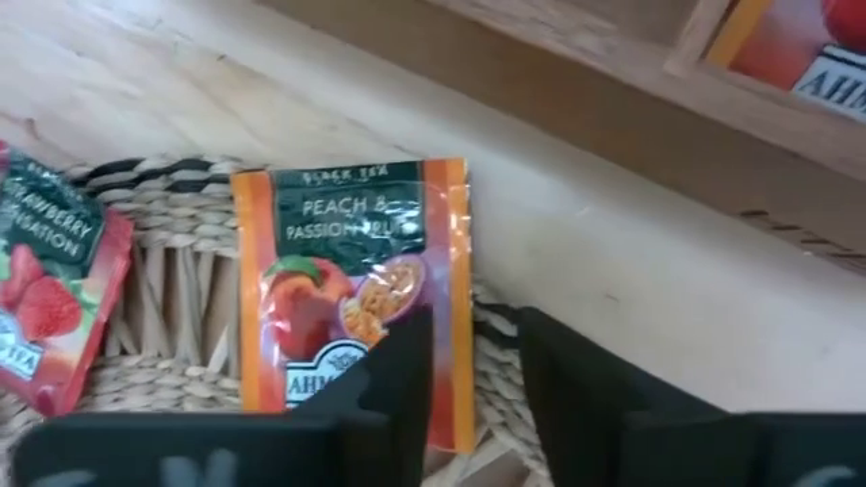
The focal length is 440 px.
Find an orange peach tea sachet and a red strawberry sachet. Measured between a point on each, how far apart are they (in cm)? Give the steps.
Orange peach tea sachet: pixel (356, 230), depth ~ 11.8 cm
Red strawberry sachet: pixel (64, 236), depth ~ 13.1 cm
Gap across the image ~ 9.1 cm
Depth gap = 13.1 - 11.8 = 1.3 cm
Straight-line distance = sqrt(gap across the image**2 + depth gap**2) = sqrt(9.1**2 + 1.3**2) = 9.2 cm
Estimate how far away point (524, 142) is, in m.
0.121
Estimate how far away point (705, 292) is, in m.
0.111
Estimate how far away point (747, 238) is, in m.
0.110
